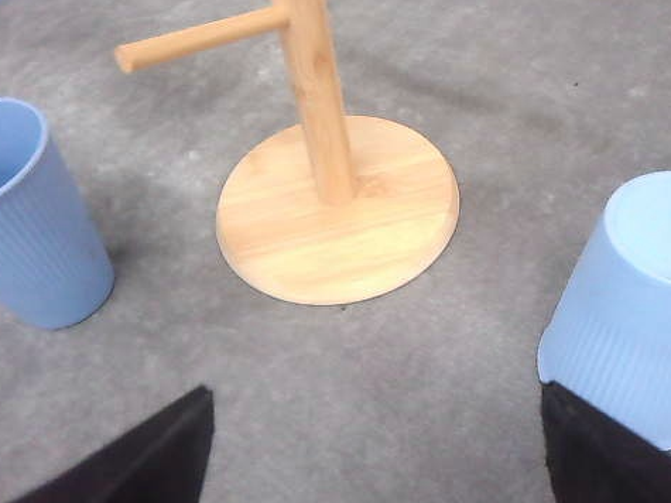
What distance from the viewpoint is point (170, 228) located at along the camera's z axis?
1.347 ft

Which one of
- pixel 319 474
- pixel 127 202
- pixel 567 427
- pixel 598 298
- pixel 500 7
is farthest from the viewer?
pixel 500 7

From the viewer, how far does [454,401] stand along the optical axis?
1.018 feet

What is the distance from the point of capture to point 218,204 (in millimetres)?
418

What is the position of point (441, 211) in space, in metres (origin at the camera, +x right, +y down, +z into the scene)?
(0.062, -0.024, 0.373)

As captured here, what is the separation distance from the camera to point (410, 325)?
34.1cm

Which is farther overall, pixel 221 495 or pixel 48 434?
pixel 48 434

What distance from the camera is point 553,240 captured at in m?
0.363

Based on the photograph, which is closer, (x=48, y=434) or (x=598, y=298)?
(x=598, y=298)

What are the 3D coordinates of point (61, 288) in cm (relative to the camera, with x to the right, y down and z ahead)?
(-14.3, 2.0, 34.7)

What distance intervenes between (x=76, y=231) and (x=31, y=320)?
0.063m

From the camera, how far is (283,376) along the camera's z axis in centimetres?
33.3

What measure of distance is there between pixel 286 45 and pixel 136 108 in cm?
22.7

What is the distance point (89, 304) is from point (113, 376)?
0.046m

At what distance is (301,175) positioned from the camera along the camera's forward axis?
40.3cm

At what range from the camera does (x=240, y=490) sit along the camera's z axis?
29.9 cm

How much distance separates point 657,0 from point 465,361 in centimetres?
35.9

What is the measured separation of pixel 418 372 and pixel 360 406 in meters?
0.034

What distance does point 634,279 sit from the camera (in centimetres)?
22.3

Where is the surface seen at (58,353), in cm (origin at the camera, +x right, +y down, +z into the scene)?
(-15.1, 5.6, 36.2)

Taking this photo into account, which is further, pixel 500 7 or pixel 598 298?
pixel 500 7

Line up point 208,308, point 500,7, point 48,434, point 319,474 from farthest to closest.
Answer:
1. point 500,7
2. point 208,308
3. point 48,434
4. point 319,474

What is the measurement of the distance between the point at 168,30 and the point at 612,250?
17.72 inches
